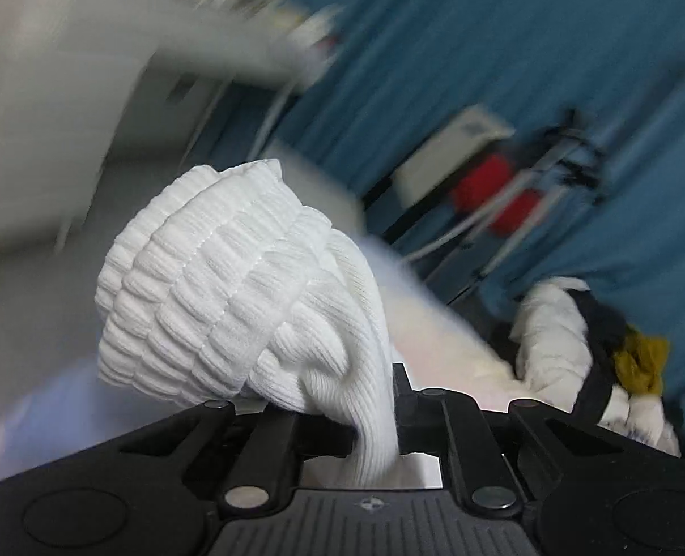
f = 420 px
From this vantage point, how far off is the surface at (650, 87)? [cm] about 113.3 cm
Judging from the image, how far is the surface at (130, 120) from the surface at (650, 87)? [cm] about 199.5 cm
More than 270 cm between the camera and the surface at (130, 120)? no
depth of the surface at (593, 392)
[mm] about 1031 mm
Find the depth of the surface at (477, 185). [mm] about 1360 mm
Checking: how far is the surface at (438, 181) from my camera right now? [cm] about 114.4 cm
